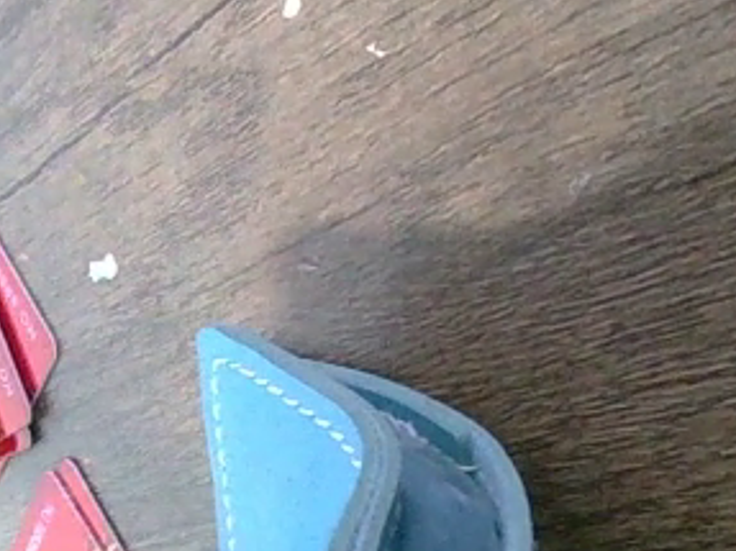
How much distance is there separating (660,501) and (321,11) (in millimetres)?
63

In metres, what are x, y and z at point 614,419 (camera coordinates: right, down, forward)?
(0.024, 0.014, 0.096)

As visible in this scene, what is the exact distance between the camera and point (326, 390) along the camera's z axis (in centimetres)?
9.5

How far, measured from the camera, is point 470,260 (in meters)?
0.10

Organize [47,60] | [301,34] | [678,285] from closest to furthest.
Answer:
[678,285] < [301,34] < [47,60]

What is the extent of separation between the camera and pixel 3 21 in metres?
0.16

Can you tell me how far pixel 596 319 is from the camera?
9.5 centimetres

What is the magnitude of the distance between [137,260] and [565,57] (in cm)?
8.1

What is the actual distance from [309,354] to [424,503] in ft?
0.17

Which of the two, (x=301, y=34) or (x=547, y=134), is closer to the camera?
(x=547, y=134)

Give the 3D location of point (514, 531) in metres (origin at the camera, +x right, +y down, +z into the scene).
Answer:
(0.010, 0.018, 0.071)

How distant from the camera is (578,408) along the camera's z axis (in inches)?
3.88

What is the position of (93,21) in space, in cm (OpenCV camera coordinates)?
(-3.9, -3.6, 14.4)

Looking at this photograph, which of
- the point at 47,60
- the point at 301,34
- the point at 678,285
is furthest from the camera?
the point at 47,60

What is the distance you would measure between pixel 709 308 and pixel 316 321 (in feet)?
0.17

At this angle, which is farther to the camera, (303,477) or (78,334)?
(78,334)

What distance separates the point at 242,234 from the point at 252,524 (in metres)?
0.04

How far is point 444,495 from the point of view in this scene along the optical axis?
0.257ft

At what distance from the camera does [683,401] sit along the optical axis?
9.0 cm

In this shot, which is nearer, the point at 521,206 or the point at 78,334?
the point at 521,206

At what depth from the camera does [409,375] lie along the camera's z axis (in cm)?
11.5

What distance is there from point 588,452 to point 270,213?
5.0 cm

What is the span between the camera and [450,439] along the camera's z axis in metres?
0.10
